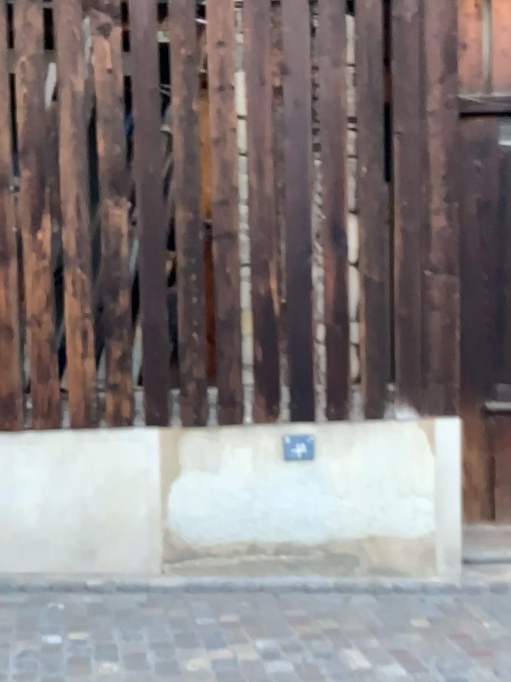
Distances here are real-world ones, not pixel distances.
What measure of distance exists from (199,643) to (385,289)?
6.21ft

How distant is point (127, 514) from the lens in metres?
4.81

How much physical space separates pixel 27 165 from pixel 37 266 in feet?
1.50

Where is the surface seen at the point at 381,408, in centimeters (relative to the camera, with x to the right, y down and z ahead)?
(60, 32, 489)

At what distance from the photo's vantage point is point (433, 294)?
16.0 feet

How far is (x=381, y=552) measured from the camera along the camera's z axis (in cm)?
494

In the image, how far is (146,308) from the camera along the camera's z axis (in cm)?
480

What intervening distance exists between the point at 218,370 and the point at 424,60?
1.73 m

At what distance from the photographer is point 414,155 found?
4.84m

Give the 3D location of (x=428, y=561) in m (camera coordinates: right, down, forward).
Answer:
(0.84, 1.07, 4.94)

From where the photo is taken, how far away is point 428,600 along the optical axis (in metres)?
4.62

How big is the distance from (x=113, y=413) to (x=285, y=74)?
1774 mm

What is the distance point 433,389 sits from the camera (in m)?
4.89

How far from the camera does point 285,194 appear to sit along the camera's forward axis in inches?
191

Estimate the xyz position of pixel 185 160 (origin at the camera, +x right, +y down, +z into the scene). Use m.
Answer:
(-0.33, -0.83, 4.81)

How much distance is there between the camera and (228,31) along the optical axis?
15.8 feet
